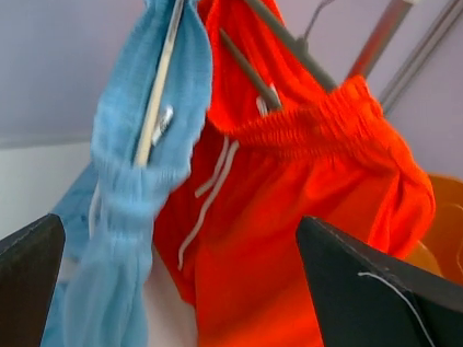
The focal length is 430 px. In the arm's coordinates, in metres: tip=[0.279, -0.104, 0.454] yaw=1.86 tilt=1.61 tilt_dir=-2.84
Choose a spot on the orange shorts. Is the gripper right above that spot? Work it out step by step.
Orange shorts: pixel (325, 158)
Where the gripper would land: below the picture
Offset right in the picture ≈ 0.136 m
Offset up in the picture ≈ 0.153 m
Picture right, in the arm's axes = (cos(yaw), sin(yaw)) = (cos(1.86), sin(1.86)) = (-0.285, 0.958)
Picture up, in the arm's axes = (-sin(yaw), cos(yaw)) = (-0.958, -0.285)
Move = offset right * picture right + offset up * picture up = 0.136 * (-0.285, 0.958) + 0.153 * (-0.958, -0.285) = (-0.185, 0.087) m
Target = tip + move = (0.279, -0.104) + (-0.185, 0.087) = (0.094, -0.017) m
Distance to move = sqrt((-0.185)^2 + 0.087^2) = 0.204 m
Lined up (within 0.02 m)? 0.204 >= 0.02, so no
